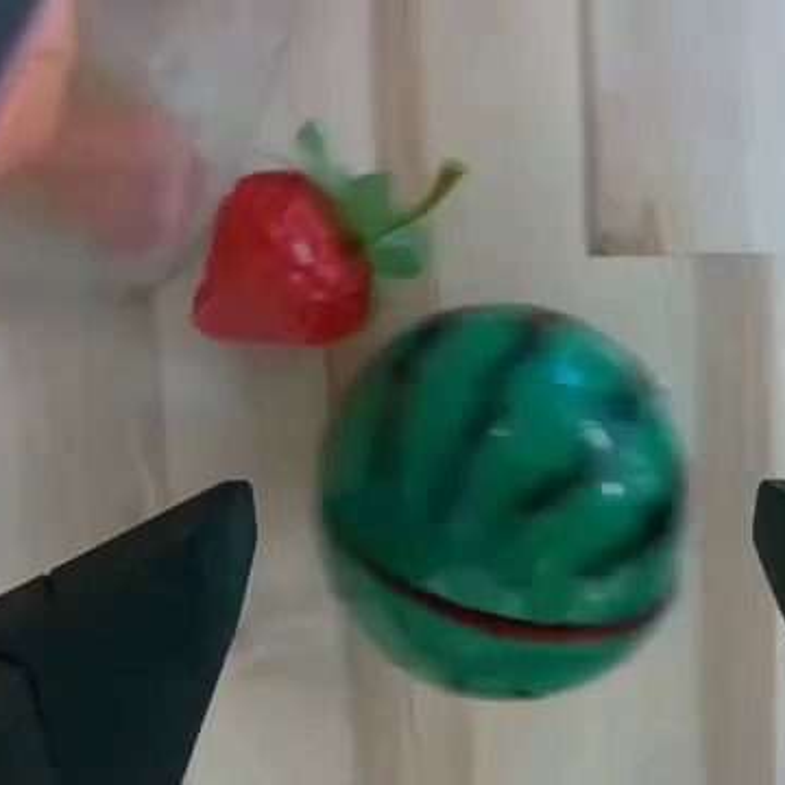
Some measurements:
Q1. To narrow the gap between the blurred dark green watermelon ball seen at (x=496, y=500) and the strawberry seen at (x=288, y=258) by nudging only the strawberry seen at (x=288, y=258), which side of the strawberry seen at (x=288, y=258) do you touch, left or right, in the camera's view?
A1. left

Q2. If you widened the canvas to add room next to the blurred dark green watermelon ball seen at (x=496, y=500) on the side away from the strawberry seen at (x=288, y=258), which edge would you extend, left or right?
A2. right

